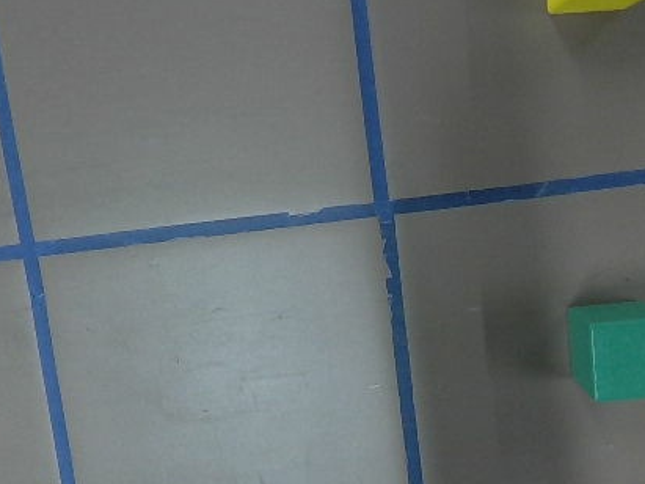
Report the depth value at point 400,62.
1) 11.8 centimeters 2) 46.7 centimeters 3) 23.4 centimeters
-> 2) 46.7 centimeters
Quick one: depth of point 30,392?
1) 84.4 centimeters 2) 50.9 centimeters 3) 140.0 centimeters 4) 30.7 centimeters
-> 2) 50.9 centimeters
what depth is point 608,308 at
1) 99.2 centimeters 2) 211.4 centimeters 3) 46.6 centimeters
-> 3) 46.6 centimeters
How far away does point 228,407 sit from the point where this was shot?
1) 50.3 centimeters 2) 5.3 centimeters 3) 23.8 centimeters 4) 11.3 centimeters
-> 1) 50.3 centimeters
